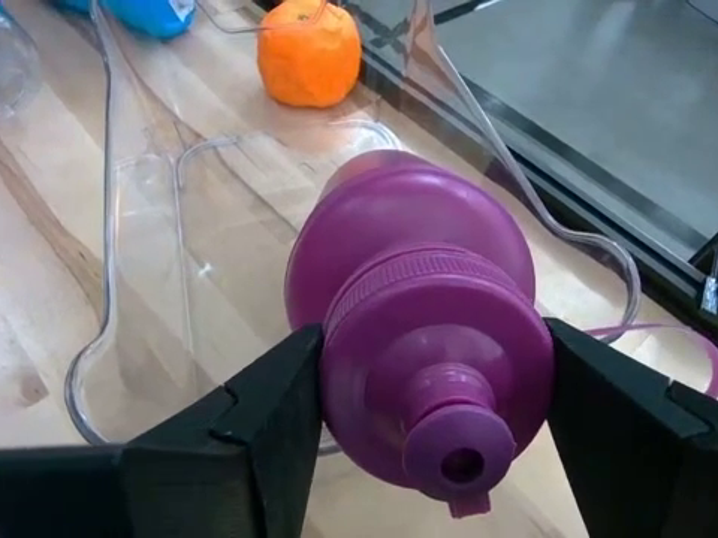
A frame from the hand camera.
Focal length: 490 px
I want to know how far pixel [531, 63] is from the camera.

188 cm

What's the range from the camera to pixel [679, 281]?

26 cm

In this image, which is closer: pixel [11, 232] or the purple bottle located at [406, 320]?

The purple bottle located at [406, 320]

